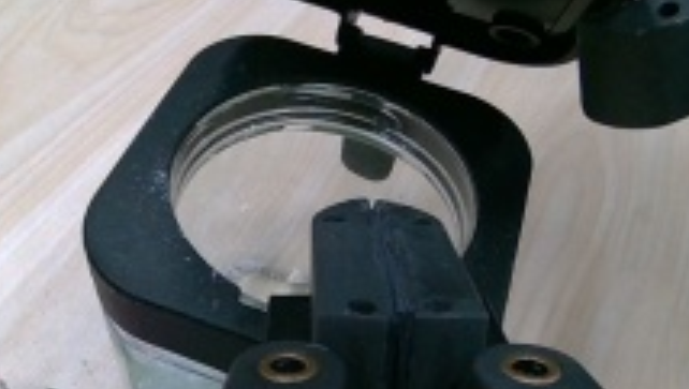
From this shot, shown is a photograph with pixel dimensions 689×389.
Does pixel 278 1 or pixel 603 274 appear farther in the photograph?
pixel 278 1

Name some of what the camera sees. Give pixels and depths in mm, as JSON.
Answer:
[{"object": "black square collar", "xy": [143, 207], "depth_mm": 122}]

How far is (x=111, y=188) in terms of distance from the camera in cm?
12.4

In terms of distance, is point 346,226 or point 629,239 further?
point 629,239

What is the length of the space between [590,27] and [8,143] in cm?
19.9

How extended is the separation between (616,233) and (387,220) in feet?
0.53

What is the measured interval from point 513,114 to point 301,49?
15.2cm

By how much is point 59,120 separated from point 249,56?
0.13 meters

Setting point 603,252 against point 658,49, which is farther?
point 603,252

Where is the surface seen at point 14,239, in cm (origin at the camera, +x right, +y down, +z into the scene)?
(-10.1, 1.4, 20.9)

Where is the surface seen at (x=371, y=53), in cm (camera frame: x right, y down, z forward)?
(0.5, -2.8, 14.4)

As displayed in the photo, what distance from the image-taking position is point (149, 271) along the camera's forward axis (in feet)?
0.37

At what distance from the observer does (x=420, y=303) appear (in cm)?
8.4

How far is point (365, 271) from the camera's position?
0.304 ft

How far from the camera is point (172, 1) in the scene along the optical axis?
29.8 centimetres

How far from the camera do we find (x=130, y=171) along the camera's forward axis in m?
0.13

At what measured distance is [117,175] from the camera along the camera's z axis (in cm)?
12.6

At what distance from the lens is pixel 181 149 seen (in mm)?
127
